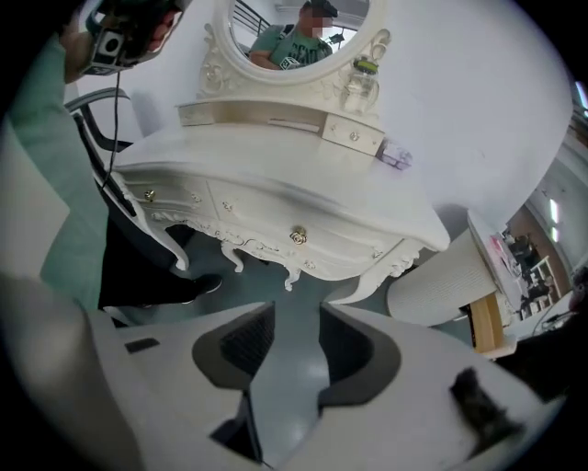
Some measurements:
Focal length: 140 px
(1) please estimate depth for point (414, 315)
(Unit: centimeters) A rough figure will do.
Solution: about 62 centimeters
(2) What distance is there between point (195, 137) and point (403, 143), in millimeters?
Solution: about 711 millimeters
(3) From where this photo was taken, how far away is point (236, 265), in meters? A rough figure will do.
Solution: about 0.82 meters
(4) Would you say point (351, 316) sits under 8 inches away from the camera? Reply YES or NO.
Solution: YES
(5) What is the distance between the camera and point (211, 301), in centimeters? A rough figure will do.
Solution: about 69 centimeters
